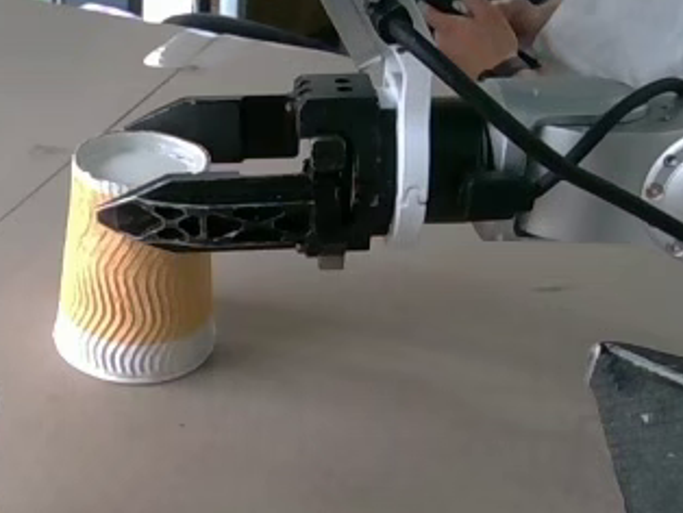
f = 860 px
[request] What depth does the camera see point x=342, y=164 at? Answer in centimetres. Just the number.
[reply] 29.5
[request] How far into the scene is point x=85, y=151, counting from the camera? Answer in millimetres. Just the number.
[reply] 327
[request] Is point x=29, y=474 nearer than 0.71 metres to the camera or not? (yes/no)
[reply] Yes
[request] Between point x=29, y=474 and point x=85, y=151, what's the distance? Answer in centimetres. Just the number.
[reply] 12.5
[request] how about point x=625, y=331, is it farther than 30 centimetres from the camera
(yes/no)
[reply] Yes
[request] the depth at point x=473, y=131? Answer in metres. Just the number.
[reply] 0.307
